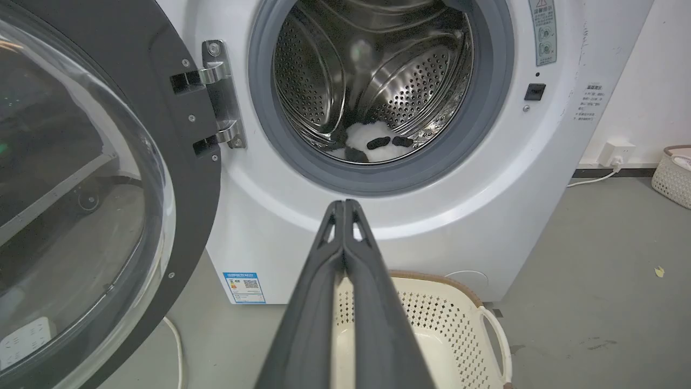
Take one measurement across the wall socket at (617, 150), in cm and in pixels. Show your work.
Physical span: about 11.0 cm
Endpoints: (610, 166), (622, 140)
Span in pixels = sqrt((622 - 610)^2 + (166 - 140)^2) = 29 px
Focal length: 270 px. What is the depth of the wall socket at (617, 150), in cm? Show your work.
Depth = focal length * physical span / span in pixels = 270 * 11.0 / 29 = 102.4 cm
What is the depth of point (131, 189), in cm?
27.6
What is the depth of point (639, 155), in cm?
105.1
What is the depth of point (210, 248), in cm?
51.1
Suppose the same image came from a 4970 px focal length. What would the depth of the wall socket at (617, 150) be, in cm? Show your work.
Depth = focal length * physical span / span in pixels = 4970 * 11.0 / 29 = 1885.2 cm
